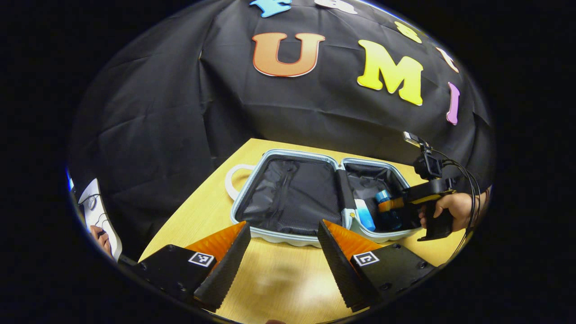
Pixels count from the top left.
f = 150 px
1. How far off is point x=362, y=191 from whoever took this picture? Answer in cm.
38.5 cm from the camera.
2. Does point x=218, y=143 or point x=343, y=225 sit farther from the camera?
That would be point x=218, y=143.
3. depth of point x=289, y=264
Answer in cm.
I'd say 20.0 cm.
